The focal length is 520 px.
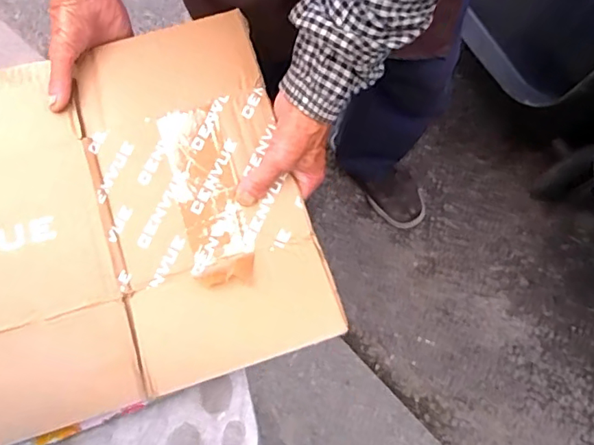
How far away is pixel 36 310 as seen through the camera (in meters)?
0.467

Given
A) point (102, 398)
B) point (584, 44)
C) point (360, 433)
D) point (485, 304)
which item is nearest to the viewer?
point (102, 398)

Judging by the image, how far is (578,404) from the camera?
0.965 metres

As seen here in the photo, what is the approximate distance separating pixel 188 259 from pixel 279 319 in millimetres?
104

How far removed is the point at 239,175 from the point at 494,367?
27.37 inches

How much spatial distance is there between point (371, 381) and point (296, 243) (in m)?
0.540

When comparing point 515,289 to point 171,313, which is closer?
point 171,313

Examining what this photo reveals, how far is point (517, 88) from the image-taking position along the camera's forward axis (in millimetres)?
798

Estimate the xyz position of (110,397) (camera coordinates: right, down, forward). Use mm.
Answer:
(-171, 156, 475)

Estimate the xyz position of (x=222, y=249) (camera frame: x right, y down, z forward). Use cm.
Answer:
(-7.5, 2.5, 50.7)

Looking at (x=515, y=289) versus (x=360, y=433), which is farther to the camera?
(x=515, y=289)

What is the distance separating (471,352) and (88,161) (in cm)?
78.4

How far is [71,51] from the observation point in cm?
48.0

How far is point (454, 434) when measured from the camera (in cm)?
95.4

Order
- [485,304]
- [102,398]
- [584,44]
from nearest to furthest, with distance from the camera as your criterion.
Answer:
1. [102,398]
2. [584,44]
3. [485,304]

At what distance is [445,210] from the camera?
1112mm

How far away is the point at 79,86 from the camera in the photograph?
1.635ft

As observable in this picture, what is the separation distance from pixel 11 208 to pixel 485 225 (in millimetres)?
899

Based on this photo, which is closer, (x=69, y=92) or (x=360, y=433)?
(x=69, y=92)

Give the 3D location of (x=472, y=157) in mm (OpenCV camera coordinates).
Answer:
(375, -148, 1153)

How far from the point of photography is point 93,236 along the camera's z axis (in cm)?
48.4

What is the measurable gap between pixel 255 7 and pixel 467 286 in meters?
0.711

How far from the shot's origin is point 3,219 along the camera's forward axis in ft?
1.527
